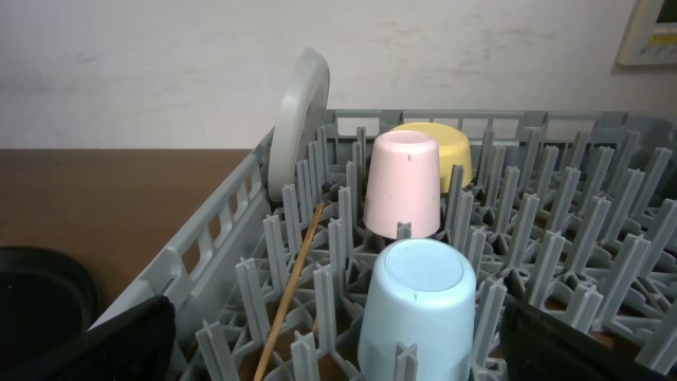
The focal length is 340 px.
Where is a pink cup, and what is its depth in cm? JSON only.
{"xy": [403, 186], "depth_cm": 29.6}
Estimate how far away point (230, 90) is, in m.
0.602
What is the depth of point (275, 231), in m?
0.279
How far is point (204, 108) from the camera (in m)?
0.625
